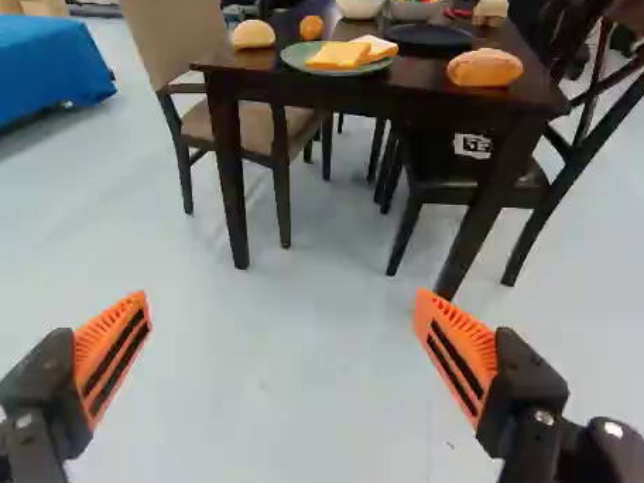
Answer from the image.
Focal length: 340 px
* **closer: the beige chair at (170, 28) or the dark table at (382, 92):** dark table
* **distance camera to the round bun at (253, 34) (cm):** 80.9
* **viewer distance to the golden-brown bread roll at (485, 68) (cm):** 61.8
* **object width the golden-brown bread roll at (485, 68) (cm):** 7.3
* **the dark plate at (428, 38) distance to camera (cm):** 89.9
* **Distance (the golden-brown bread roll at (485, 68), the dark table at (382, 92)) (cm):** 18.6
